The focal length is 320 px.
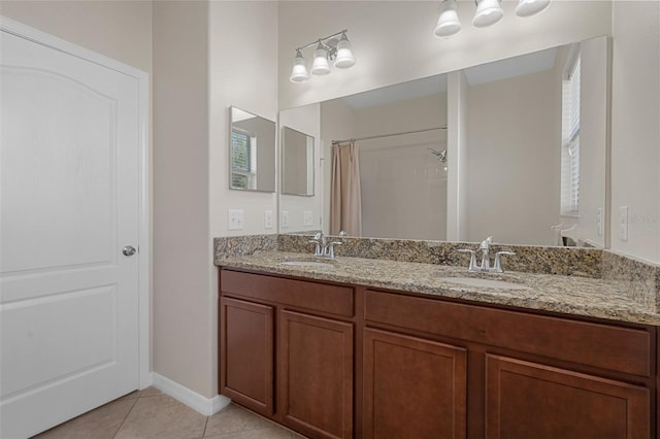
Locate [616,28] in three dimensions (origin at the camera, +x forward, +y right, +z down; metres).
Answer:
(1.33, 1.20, -0.80)

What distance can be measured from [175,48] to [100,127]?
682mm

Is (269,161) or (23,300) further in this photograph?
(269,161)

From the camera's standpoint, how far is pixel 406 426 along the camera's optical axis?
126cm

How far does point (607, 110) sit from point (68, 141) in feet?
8.80

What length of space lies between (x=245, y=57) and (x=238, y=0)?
13.3 inches

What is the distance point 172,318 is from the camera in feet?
6.88

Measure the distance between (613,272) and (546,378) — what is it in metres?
0.58

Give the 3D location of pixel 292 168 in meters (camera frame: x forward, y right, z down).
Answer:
(2.37, -0.28, -0.38)

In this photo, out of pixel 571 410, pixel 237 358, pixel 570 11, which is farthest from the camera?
pixel 237 358

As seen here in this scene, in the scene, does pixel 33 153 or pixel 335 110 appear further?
pixel 335 110

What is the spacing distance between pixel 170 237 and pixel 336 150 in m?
1.26

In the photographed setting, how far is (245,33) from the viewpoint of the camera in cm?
212

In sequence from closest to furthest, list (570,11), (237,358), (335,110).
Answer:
(570,11), (237,358), (335,110)

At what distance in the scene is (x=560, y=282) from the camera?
1290 millimetres

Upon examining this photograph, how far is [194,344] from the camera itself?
197 cm

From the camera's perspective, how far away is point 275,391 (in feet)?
5.50

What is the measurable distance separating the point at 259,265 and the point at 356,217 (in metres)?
0.74

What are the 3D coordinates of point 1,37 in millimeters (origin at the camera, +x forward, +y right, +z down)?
(1551, -1600, -887)

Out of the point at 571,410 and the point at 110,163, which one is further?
the point at 110,163

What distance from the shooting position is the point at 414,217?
1.89m

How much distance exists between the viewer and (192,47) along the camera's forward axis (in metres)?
1.96

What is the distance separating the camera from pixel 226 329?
1879 millimetres
